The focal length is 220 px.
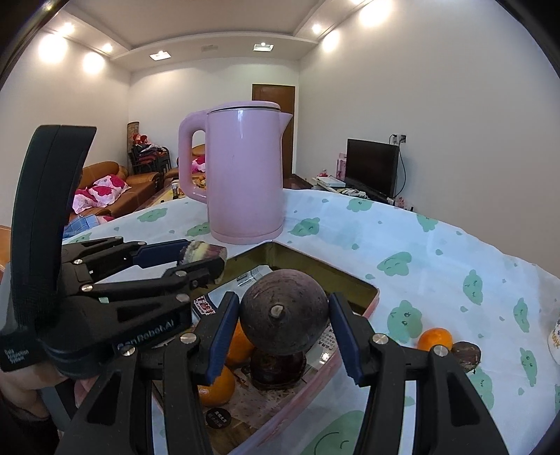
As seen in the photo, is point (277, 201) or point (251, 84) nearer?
point (277, 201)

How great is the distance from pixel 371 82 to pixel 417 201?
133.6cm

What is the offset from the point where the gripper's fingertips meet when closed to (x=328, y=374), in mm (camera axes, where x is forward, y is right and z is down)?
(1, 31, 59)

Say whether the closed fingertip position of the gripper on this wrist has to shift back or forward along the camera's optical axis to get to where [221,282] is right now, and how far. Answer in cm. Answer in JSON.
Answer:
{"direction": "forward", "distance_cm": 10.3}

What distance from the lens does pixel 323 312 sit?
0.107 meters

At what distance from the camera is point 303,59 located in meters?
3.074

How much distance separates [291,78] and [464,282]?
4698 mm

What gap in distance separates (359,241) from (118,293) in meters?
0.344

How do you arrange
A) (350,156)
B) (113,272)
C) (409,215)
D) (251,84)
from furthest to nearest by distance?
1. (251,84)
2. (350,156)
3. (409,215)
4. (113,272)

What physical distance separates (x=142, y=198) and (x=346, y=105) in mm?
2817

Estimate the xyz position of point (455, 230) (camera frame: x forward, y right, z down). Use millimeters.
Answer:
(287, 300, -19)

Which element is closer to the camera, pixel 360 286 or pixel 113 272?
pixel 113 272

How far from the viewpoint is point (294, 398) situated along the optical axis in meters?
0.097

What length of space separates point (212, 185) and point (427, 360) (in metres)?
0.350

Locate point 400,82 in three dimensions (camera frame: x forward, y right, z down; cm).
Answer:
(126.6, 100.9, -136.9)

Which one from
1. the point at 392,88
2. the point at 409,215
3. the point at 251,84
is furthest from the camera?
the point at 251,84

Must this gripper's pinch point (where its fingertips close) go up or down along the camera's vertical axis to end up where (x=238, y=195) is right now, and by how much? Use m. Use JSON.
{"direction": "up", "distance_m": 0.108}

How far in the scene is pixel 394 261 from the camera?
306 millimetres

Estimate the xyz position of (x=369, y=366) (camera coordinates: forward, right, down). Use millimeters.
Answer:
(65, 32, 46)

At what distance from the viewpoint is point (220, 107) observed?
26.6cm

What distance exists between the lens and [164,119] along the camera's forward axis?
3.259 m

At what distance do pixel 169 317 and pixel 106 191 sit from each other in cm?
264.1

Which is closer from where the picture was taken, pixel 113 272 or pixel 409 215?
pixel 113 272

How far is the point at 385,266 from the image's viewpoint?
0.302 metres

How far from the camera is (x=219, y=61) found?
300.6 centimetres

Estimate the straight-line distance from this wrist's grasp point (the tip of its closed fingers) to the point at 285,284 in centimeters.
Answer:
2.5

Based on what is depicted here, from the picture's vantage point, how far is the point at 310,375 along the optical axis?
0.498 ft
